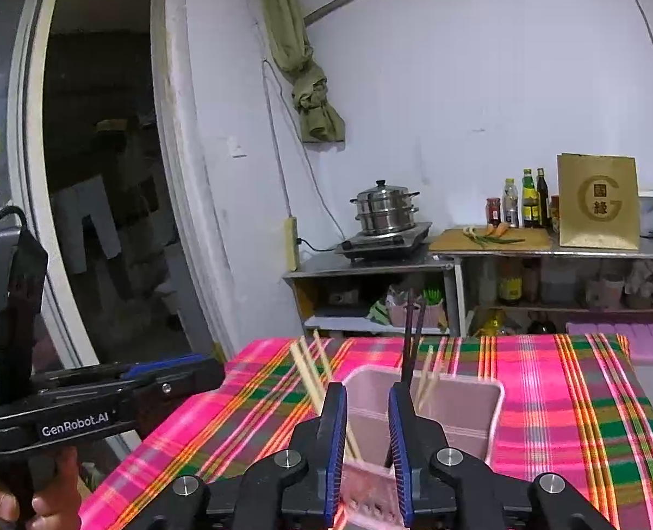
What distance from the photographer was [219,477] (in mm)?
368

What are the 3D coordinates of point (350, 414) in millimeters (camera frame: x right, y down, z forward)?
(20, 135, 282)

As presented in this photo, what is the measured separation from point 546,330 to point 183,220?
164.5cm

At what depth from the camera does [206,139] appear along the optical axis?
1.172 metres

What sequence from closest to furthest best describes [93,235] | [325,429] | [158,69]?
[325,429] → [158,69] → [93,235]

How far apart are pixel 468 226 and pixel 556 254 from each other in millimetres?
549

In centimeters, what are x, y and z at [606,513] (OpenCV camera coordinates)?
(26.1, 22.8, 16.2)

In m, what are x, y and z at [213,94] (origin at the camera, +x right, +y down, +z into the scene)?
(-0.464, -0.695, 1.172)

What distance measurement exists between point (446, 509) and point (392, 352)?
0.561 m

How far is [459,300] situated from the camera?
1.141 meters

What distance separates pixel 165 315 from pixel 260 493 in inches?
130.81

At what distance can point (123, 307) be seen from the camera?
2.731 meters

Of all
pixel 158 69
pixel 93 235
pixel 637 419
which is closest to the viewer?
pixel 637 419

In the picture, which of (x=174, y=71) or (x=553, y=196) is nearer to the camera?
(x=174, y=71)

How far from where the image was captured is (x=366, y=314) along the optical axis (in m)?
1.447

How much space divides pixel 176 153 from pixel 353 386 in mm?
1199

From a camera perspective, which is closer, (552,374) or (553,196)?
(552,374)

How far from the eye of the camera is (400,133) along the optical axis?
151.1 centimetres

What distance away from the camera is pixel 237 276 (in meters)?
1.282

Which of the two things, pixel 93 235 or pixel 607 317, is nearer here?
pixel 607 317

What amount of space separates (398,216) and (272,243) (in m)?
0.535

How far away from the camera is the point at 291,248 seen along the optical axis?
147.0 cm

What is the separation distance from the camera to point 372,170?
5.389 feet
